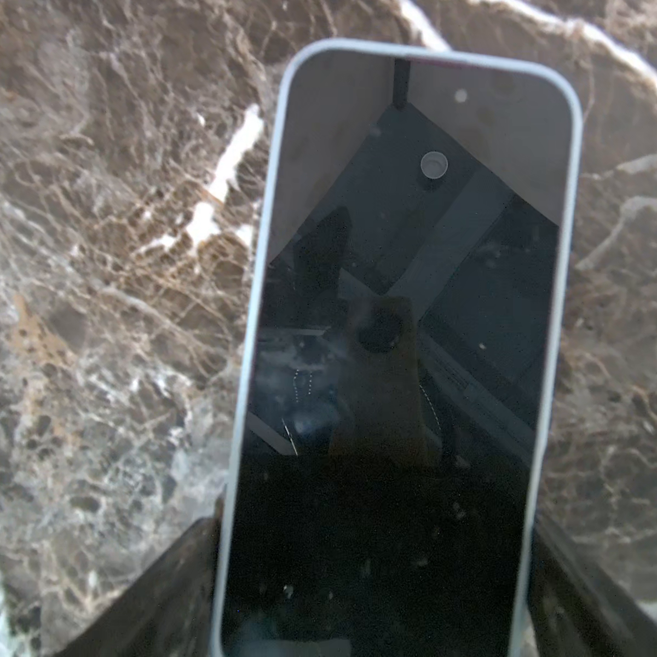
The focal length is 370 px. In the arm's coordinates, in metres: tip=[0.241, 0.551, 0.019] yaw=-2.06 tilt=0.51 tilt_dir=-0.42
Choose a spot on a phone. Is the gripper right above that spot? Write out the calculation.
Phone: at (392, 420)
Where the gripper would land: (368, 534)
Error right in the picture ≈ 0.006 m
Error up in the picture ≈ 0.028 m
Picture right, in the arm's axes = (cos(yaw), sin(yaw)) = (cos(-2.06), sin(-2.06)) = (-0.470, -0.883)
Picture up, in the arm's axes = (-sin(yaw), cos(yaw)) = (0.883, -0.470)
Move = error right * picture right + error up * picture up = 0.006 * (-0.470, -0.883) + 0.028 * (0.883, -0.470) = (0.022, -0.018) m
Goal = tip + move = (0.241, 0.551) + (0.022, -0.018) = (0.263, 0.533) m
Distance to move = sqrt(0.022^2 + (-0.018)^2) = 0.028 m
Lined up (within 0.02 m)? 0.028 >= 0.02, so no
